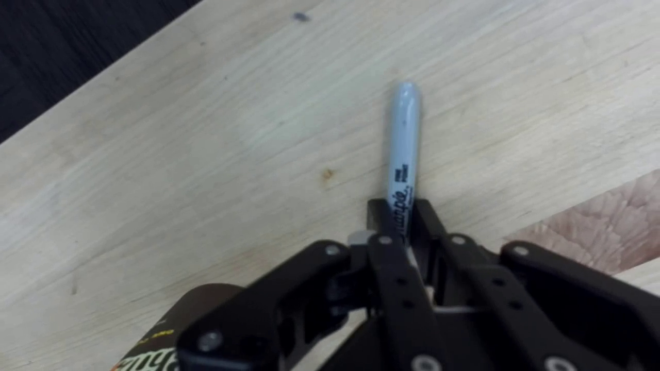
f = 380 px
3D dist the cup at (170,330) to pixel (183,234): 46 millimeters.
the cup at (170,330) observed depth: 157 millimeters.
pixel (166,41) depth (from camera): 155 millimeters.
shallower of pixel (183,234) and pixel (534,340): Pixel (534,340).
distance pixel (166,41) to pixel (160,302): 130 millimeters.
